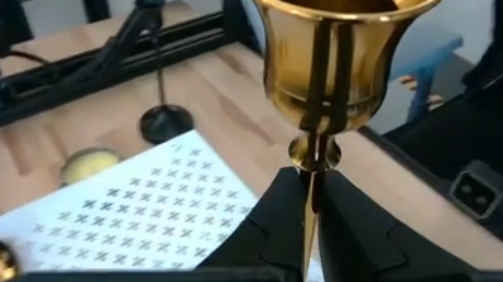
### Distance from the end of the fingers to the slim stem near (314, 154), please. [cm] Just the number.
1.4

